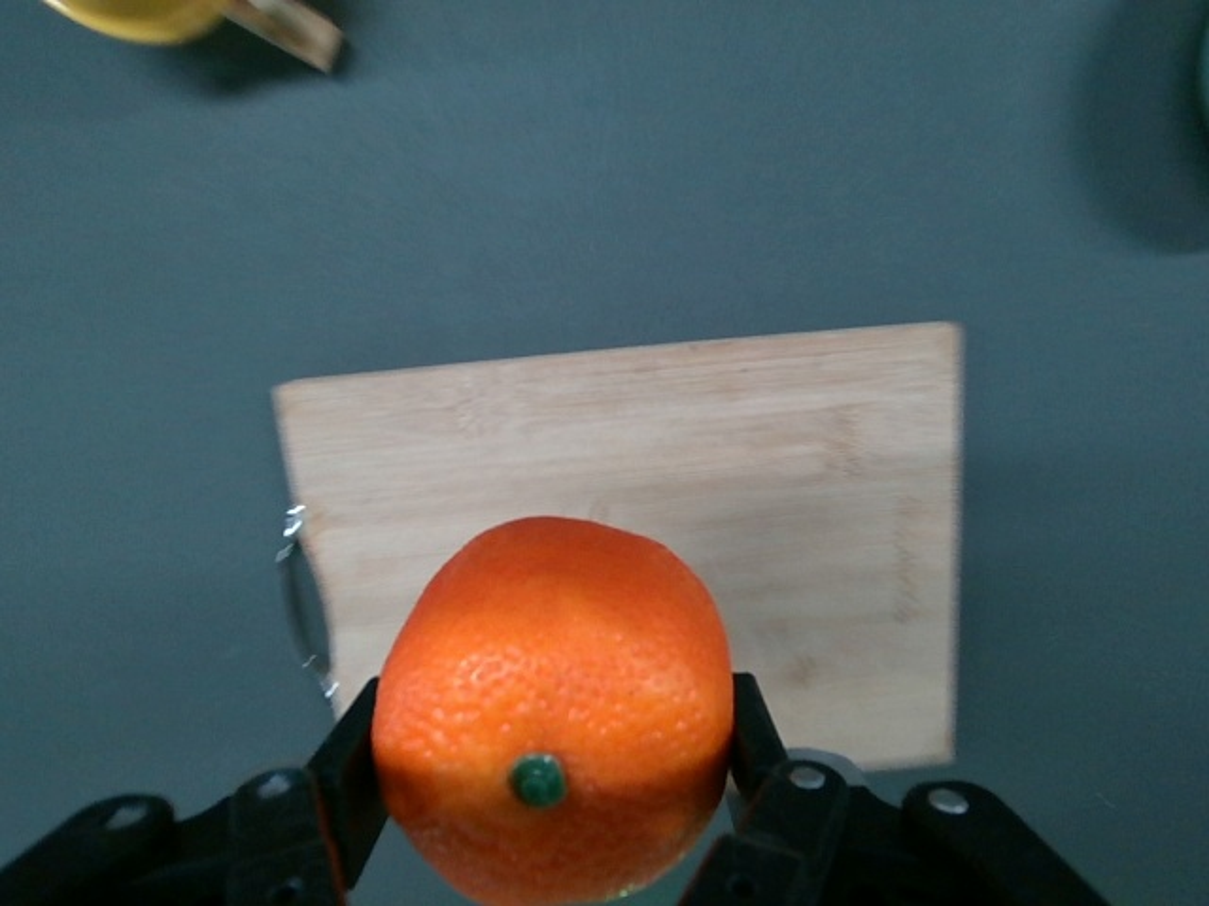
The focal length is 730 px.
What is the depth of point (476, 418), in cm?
35.6
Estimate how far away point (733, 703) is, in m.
0.139
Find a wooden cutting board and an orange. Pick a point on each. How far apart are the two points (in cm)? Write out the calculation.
Wooden cutting board: pixel (786, 461), depth ~ 36.3 cm
Orange: pixel (552, 716), depth ~ 11.6 cm
Difference across the image ~ 10.5 cm
Depth difference = 36.3 - 11.6 = 24.7 cm
Straight-line distance = sqrt(difference across the image**2 + depth difference**2) = sqrt(10.5**2 + 24.7**2) = 26.8 cm
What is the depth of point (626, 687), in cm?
11.8
